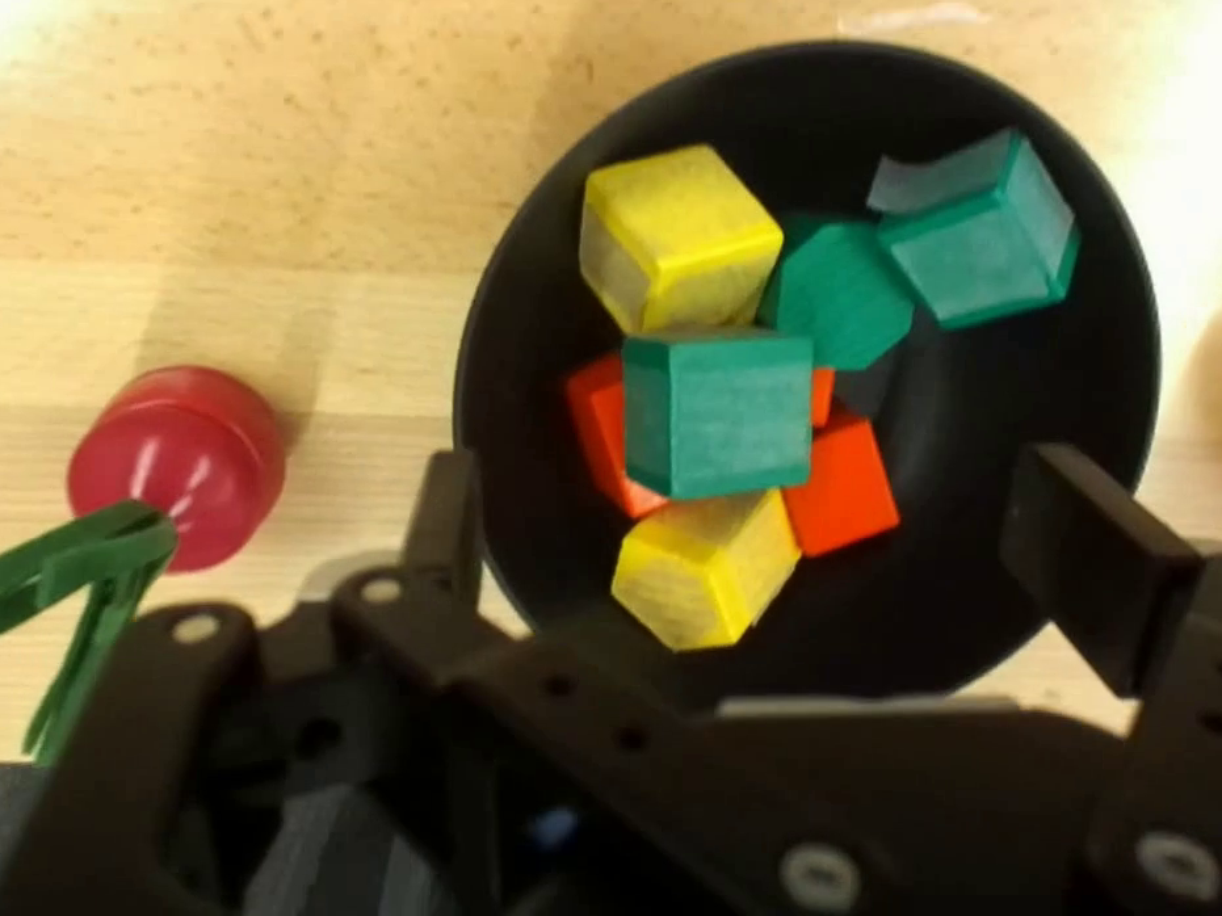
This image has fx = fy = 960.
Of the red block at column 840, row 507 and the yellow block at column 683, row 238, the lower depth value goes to the yellow block.
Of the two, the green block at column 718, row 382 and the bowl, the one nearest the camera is the green block.
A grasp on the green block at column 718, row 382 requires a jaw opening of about 45 millimeters.
